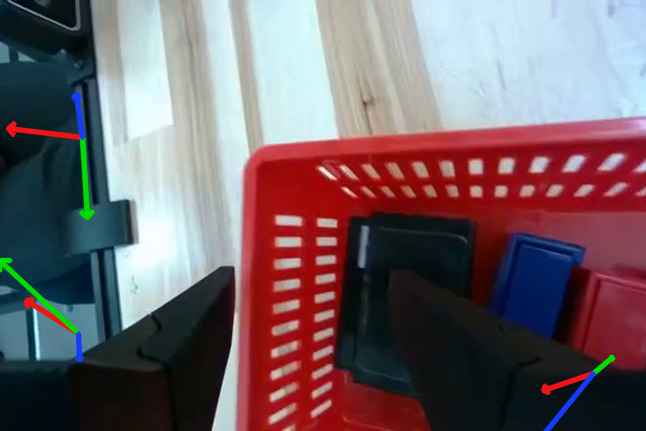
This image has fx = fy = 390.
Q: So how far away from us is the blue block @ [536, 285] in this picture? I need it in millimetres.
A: Roughly 112 mm.
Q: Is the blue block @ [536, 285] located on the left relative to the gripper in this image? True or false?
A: False.
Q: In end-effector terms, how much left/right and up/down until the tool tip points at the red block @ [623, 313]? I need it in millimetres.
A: Right: 76 mm and down: 1 mm.
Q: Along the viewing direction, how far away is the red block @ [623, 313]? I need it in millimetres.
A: Roughly 97 mm.
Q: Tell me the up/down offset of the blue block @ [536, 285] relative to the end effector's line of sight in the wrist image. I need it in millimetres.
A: Down: 2 mm.
